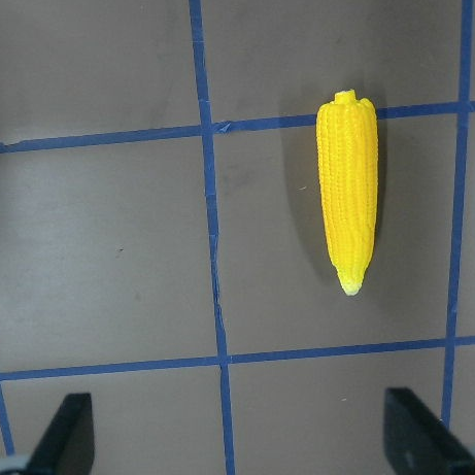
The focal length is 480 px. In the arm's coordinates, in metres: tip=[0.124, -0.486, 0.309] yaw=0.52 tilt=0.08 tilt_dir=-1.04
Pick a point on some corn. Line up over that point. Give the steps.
Corn: at (347, 140)
Going straight down, the gripper lands at: (214, 228)
Offset right in the picture ≈ 0.112 m
Offset up in the picture ≈ 0.082 m
Picture right, in the arm's axes = (cos(yaw), sin(yaw)) = (cos(0.52), sin(0.52)) = (0.868, 0.497)
Picture up, in the arm's axes = (-sin(yaw), cos(yaw)) = (-0.497, 0.868)
Move = offset right × picture right + offset up × picture up = 0.112 × (0.868, 0.497) + 0.082 × (-0.497, 0.868) = (0.056, 0.127) m
New position = tip + move = (0.124, -0.486) + (0.056, 0.127) = (0.180, -0.359) m
Length of the move = √(0.056² + 0.127²) = 0.139 m
Lined up before moving (within 0.02 m)? 0.139 ≥ 0.02, so no
